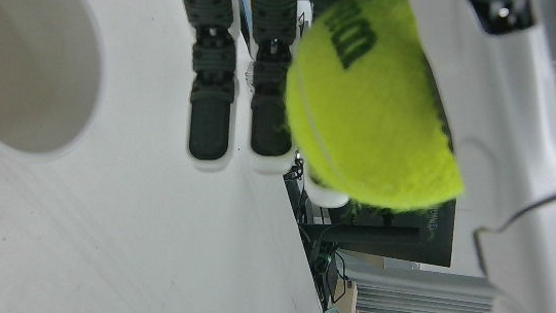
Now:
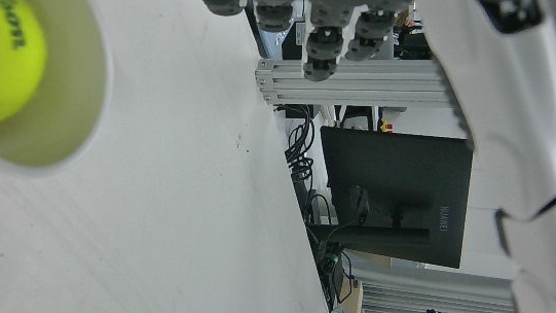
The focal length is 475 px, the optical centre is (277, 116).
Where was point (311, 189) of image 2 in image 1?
[304, 190]
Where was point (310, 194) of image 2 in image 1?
[303, 195]
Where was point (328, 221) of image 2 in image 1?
[321, 221]
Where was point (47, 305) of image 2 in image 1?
[46, 288]
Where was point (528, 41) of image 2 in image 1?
moved
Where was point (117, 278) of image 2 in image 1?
[112, 267]
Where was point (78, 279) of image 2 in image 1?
[75, 266]
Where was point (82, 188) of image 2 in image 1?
[78, 180]
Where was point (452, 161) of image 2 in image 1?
hidden
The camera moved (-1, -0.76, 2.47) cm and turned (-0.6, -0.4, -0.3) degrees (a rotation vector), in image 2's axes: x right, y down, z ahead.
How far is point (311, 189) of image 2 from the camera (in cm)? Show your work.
Match in image 1: (304, 190)
Lens distortion: small
Without the rotation = (304, 190) rotated by (0.6, 0.4, 0.3) degrees = (307, 185)
Disparity in x = 307 - 311 = -4 px, too small to triangulate
Depth ≈ 123.3 cm
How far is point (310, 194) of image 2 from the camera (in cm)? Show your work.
Match in image 1: (303, 195)
Lens distortion: small
Without the rotation = (303, 195) rotated by (0.6, 0.4, 0.3) degrees = (306, 190)
Disparity in x = 306 - 310 = -4 px, too small to triangulate
Depth ≈ 123.0 cm
